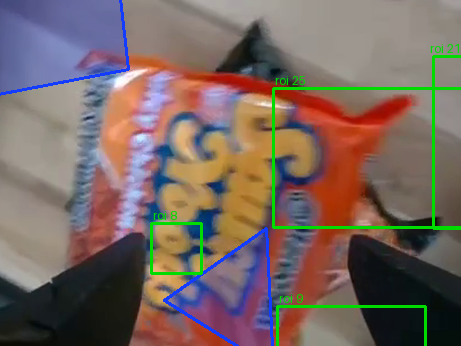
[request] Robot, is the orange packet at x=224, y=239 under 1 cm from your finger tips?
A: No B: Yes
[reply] A
